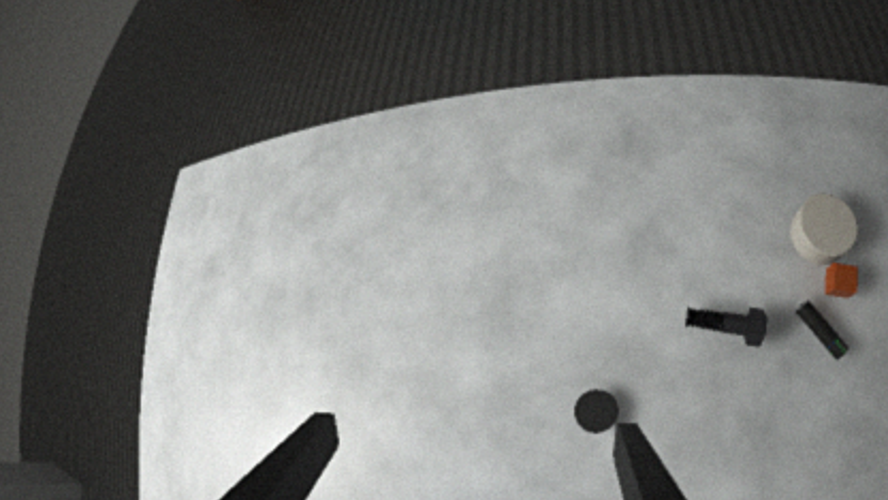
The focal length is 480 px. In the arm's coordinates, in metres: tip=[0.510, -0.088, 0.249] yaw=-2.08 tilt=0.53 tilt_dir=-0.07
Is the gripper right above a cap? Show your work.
Cap: at (596, 411)
Where the gripper would land: (592, 412)
Offset right in the picture ≈ 0.003 m
Offset up in the picture ≈ 0.001 m
Picture right, in the arm's axes = (cos(yaw), sin(yaw)) = (cos(-2.08), sin(-2.08)) = (-0.487, -0.873)
Picture up, in the arm's axes = (-sin(yaw), cos(yaw)) = (0.873, -0.487)
Move = offset right × picture right + offset up × picture up = 0.003 × (-0.487, -0.873) + 0.001 × (0.873, -0.487) = (-0.001, -0.003) m
Goal = tip + move = (0.510, -0.088) + (-0.001, -0.003) = (0.509, -0.091) m
Distance to move = √((-0.001)² + (-0.003)²) = 0.003 m
Lined up (within 0.02 m)? 0.003 < 0.02, so yes
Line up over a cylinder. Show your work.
Cylinder: at (825, 229)
Where the gripper would land: (592, 412)
Offset right in the picture ≈ 0.184 m
Offset up in the picture ≈ 0.129 m
Picture right, in the arm's axes = (cos(yaw), sin(yaw)) = (cos(-2.08), sin(-2.08)) = (-0.487, -0.873)
Picture up, in the arm's axes = (-sin(yaw), cos(yaw)) = (0.873, -0.487)
Move = offset right × picture right + offset up × picture up = 0.184 × (-0.487, -0.873) + 0.129 × (0.873, -0.487) = (0.023, -0.223) m
Goal = tip + move = (0.510, -0.088) + (0.023, -0.223) = (0.533, -0.311) m
Distance to move = √(0.023² + (-0.223)²) = 0.224 m
Lined up before the move (within 0.02 m)? 0.224 ≥ 0.02, so no
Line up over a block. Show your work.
Block: at (842, 280)
Where the gripper would land: (592, 412)
Offset right in the picture ≈ 0.196 m
Offset up in the picture ≈ 0.091 m
Picture right, in the arm's axes = (cos(yaw), sin(yaw)) = (cos(-2.08), sin(-2.08)) = (-0.487, -0.873)
Picture up, in the arm's axes = (-sin(yaw), cos(yaw)) = (0.873, -0.487)
Move = offset right × picture right + offset up × picture up = 0.196 × (-0.487, -0.873) + 0.091 × (0.873, -0.487) = (-0.016, -0.215) m
Goal = tip + move = (0.510, -0.088) + (-0.016, -0.215) = (0.494, -0.303) m
Distance to move = √((-0.016)² + (-0.215)²) = 0.216 m
Lined up before the move (within 0.02 m)? 0.216 ≥ 0.02, so no
